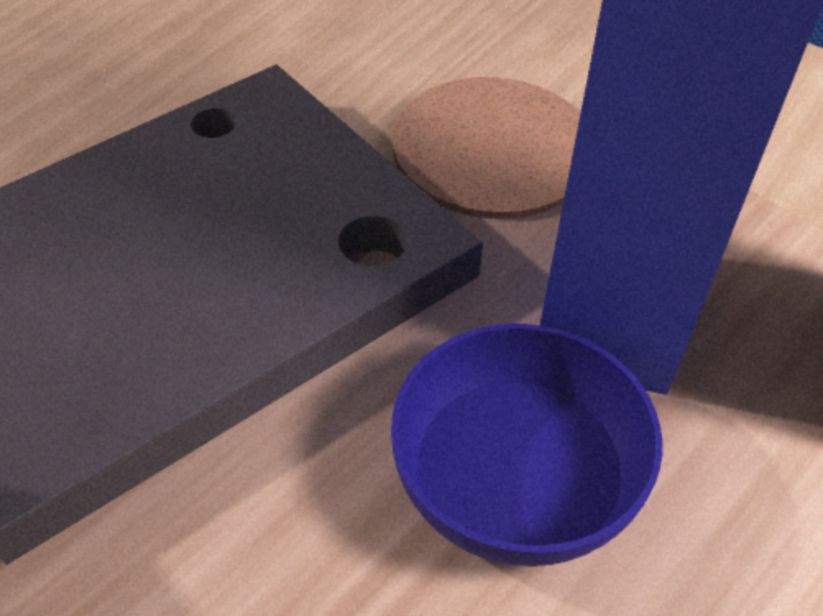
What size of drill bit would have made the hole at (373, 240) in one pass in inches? 1.0
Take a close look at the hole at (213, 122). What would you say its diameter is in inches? 0.7
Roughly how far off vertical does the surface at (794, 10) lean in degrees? 0
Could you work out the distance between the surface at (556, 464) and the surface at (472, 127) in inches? 6.8
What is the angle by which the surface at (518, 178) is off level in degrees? 0
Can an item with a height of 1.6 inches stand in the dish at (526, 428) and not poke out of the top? no
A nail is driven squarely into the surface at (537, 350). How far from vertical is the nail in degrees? 77
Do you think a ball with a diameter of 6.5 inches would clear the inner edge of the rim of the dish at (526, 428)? no
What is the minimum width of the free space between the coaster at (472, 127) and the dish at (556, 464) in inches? 3.1
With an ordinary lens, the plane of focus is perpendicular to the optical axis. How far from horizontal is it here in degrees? 40
